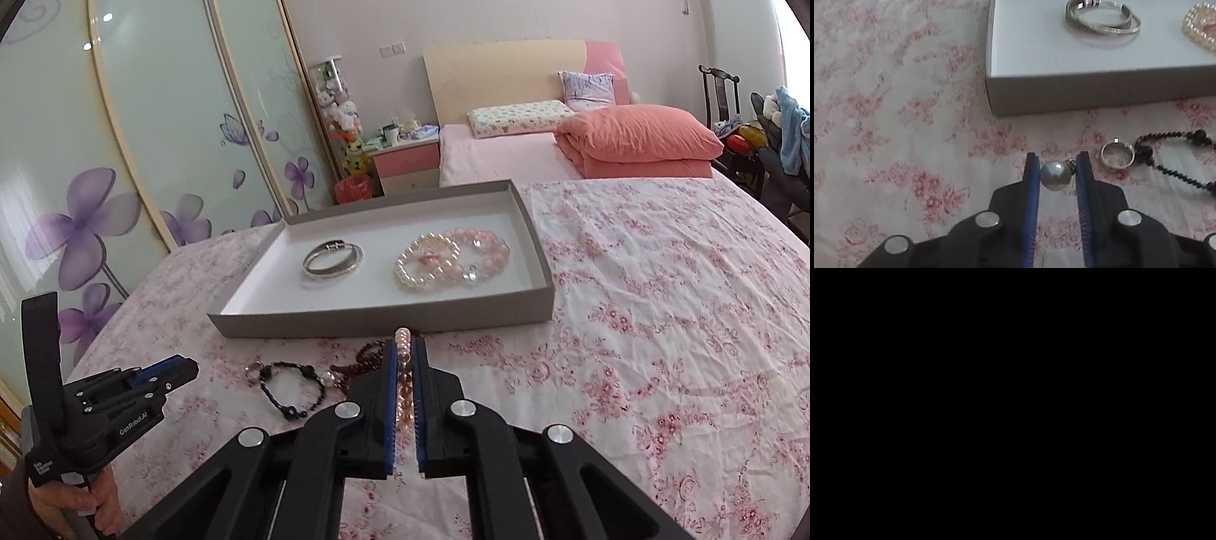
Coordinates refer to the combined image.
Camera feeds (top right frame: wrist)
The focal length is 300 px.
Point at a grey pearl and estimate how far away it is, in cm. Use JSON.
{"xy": [1055, 174], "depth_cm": 12.2}
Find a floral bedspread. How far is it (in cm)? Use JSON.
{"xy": [840, 122], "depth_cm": 18.8}
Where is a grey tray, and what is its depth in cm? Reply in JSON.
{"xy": [1155, 91], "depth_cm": 20.1}
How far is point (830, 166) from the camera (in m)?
0.159
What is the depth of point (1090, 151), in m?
0.181
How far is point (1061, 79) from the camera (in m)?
0.181
